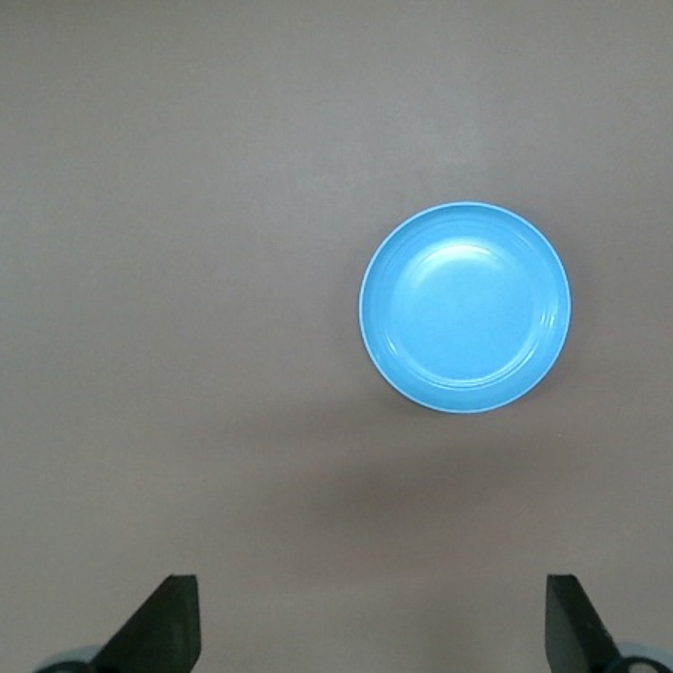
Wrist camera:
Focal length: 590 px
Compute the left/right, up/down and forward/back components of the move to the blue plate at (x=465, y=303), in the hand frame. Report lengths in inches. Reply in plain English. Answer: Measured from the fingertips in the gripper frame, the blue plate at (x=465, y=303) lies 2.4 inches right, 3.3 inches up and 16.3 inches forward.
